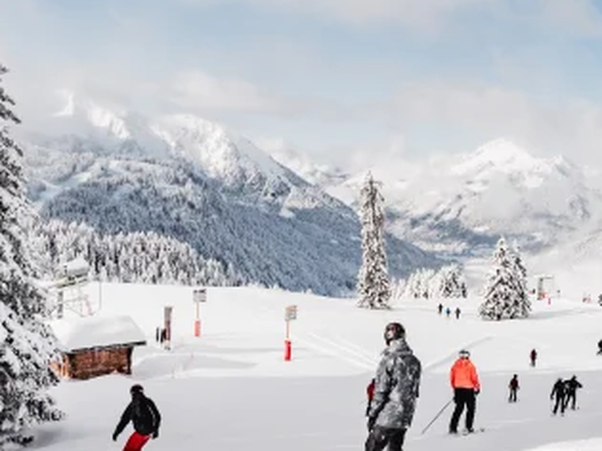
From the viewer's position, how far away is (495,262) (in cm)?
7451

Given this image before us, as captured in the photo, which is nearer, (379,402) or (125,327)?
(379,402)

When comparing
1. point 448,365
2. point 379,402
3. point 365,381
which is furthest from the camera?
point 448,365

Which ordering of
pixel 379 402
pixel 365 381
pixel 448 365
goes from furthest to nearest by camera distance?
pixel 448 365, pixel 365 381, pixel 379 402

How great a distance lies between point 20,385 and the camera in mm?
19930

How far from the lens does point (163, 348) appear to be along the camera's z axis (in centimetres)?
4754

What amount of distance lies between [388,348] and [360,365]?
3608 cm

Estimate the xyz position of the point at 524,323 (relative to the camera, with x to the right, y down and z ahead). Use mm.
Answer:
(21890, 9641, 70050)

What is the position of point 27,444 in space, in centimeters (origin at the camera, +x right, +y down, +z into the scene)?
(-701, 569, 2059)

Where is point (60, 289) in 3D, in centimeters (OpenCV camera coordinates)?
(-1411, 376, 4639)

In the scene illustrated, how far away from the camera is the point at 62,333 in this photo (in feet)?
125

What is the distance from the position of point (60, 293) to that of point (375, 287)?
129 ft

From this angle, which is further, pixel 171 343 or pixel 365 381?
pixel 171 343

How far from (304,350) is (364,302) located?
27550 mm

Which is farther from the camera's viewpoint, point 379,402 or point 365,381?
point 365,381

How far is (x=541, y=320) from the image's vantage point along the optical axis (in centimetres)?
7394

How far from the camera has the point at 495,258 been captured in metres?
73.6

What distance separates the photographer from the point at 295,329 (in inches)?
2301

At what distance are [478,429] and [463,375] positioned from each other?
277cm

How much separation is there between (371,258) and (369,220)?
158 inches

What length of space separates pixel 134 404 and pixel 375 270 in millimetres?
65908

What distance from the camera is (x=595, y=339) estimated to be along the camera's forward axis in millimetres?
60109

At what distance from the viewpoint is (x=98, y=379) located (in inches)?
1459
